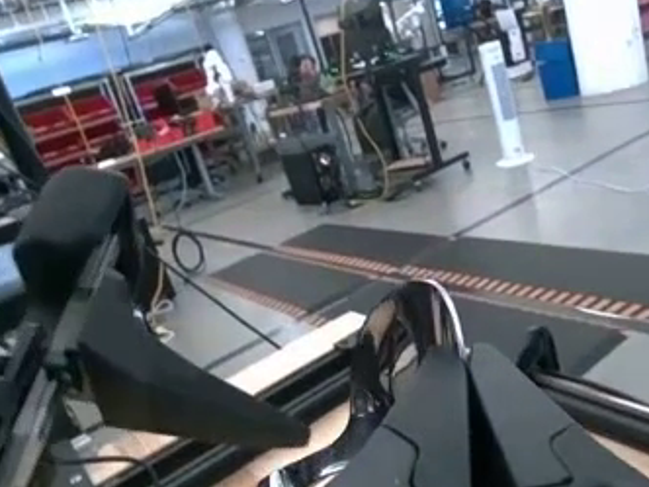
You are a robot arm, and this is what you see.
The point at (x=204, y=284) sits 4.126 meters from the camera.
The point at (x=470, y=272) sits 3.030 meters from the camera.
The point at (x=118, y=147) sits 5.432 meters from the camera.
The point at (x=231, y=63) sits 5.772 meters from the camera.
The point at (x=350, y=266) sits 3.623 meters from the camera.
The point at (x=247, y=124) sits 5.713 meters from the camera.
